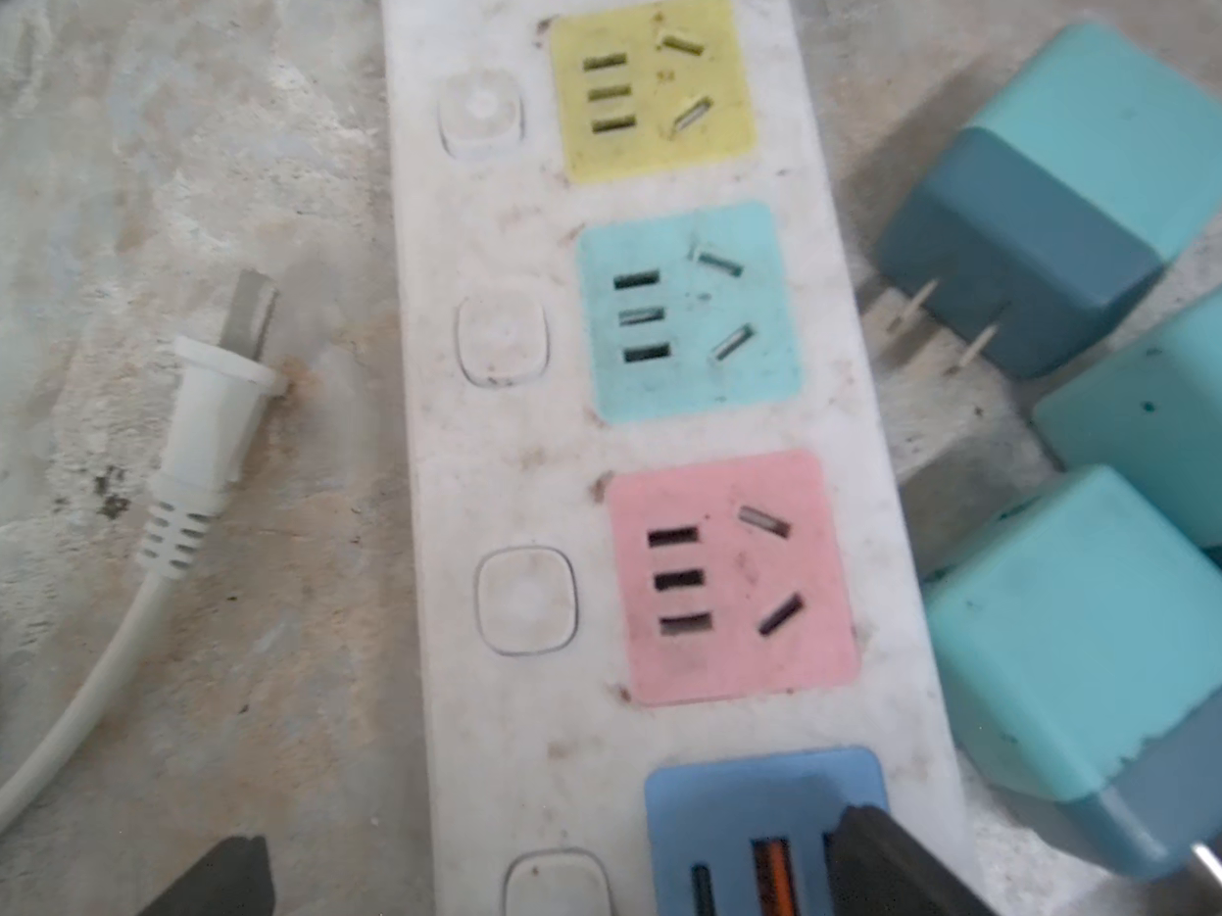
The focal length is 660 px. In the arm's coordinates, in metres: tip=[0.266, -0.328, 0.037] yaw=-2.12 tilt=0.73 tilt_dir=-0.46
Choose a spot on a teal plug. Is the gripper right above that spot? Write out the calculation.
Teal plug: pixel (1134, 698)
Where the gripper would land: (557, 854)
Offset right in the picture: about 0.088 m
Offset up in the picture: about 0.020 m
Picture right, in the arm's axes = (cos(yaw), sin(yaw)) = (cos(-2.12), sin(-2.12)) = (-0.522, -0.853)
Picture up, in the arm's axes = (-sin(yaw), cos(yaw)) = (0.853, -0.522)
Move = offset right * picture right + offset up * picture up = 0.088 * (-0.522, -0.853) + 0.020 * (0.853, -0.522) = (-0.029, -0.086) m
Target = tip + move = (0.266, -0.328) + (-0.029, -0.086) = (0.237, -0.414) m
Length of the move = sqrt((-0.029)^2 + (-0.086)^2) = 0.091 m
Lined up (within 0.02 m)? 0.091 >= 0.02, so no
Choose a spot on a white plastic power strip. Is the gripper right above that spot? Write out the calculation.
White plastic power strip: pixel (546, 739)
Where the gripper would land: (557, 854)
Offset right in the picture: about -0.001 m
Offset up in the picture: about 0.016 m
Picture right, in the arm's axes = (cos(yaw), sin(yaw)) = (cos(-2.12), sin(-2.12)) = (-0.522, -0.853)
Picture up, in the arm's axes = (-sin(yaw), cos(yaw)) = (0.853, -0.522)
Move = offset right * picture right + offset up * picture up = -0.001 * (-0.522, -0.853) + 0.016 * (0.853, -0.522) = (0.014, -0.007) m
Target = tip + move = (0.266, -0.328) + (0.014, -0.007) = (0.280, -0.335) m
Length of the move = sqrt(0.014^2 + (-0.007)^2) = 0.016 m
Lined up (within 0.02 m)? 0.016 < 0.02, so yes
